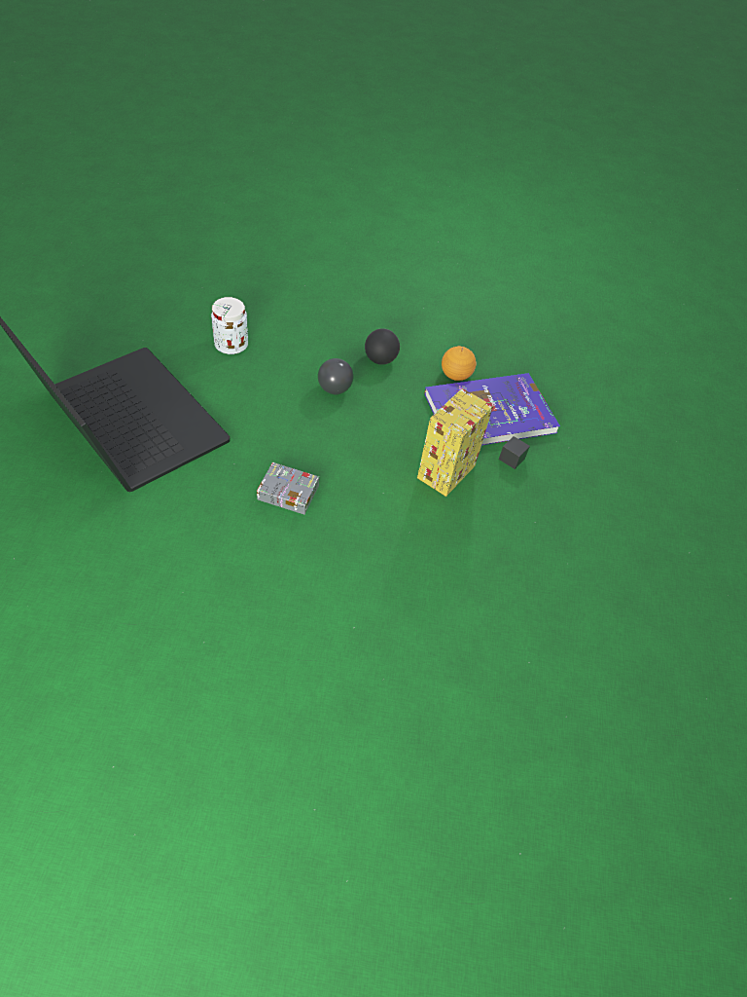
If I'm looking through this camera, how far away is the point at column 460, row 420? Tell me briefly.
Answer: Estimated at 1.23 m.
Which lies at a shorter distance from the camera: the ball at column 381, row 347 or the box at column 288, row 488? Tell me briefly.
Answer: Should be the box.
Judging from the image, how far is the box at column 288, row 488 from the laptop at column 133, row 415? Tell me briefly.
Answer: It's about 0.35 m.
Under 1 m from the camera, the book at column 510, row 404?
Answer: nope
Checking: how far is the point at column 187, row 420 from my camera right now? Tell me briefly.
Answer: About 1.37 m from the camera.
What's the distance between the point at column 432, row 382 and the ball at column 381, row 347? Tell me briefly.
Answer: It comes to 0.13 m.
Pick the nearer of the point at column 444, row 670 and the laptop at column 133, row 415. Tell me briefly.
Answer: The point at column 444, row 670 is closer.
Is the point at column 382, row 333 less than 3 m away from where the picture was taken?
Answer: yep
